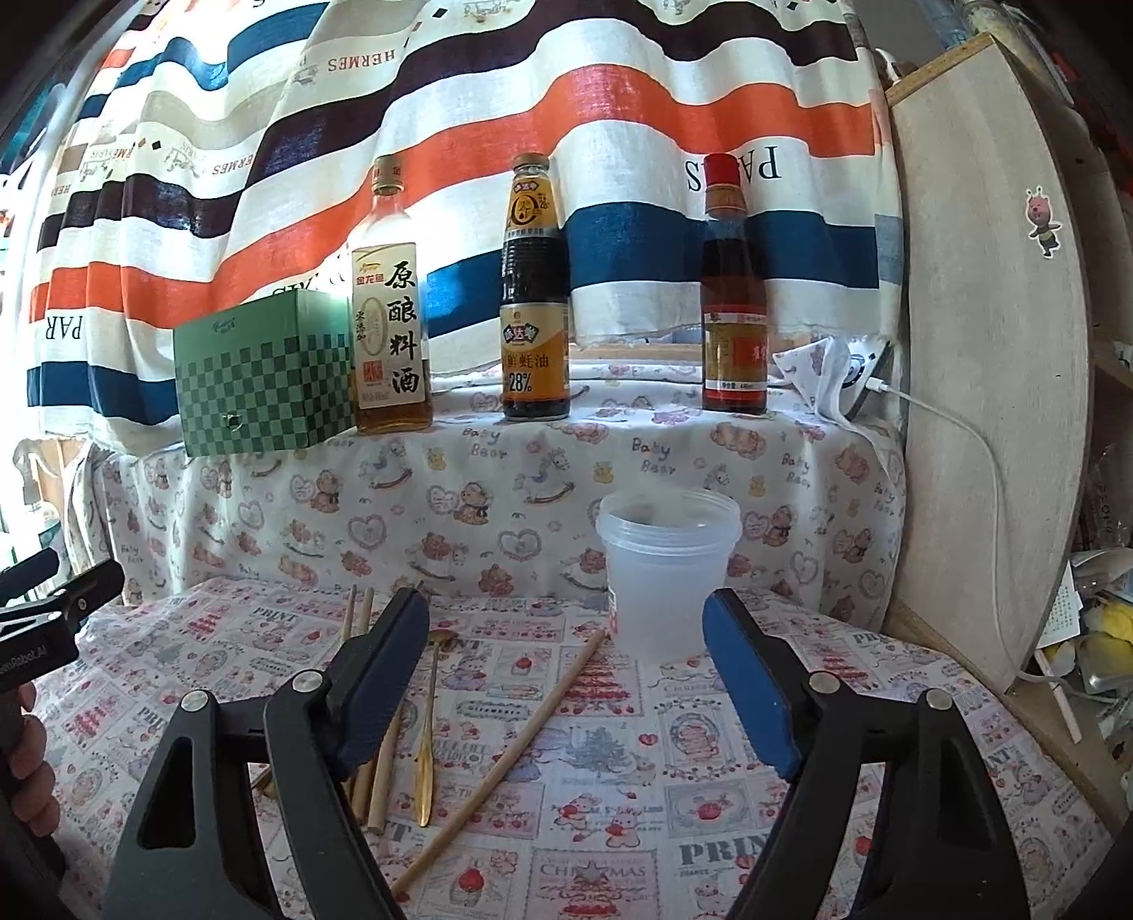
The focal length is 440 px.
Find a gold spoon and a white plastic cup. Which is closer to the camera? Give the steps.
Gold spoon: pixel (423, 787), depth: about 16.5 cm
White plastic cup: pixel (670, 541), depth: about 24.1 cm
Compare the depths: 16.5 < 24.1
Answer: gold spoon
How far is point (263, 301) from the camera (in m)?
0.269
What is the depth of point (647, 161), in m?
0.273
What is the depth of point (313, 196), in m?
0.331
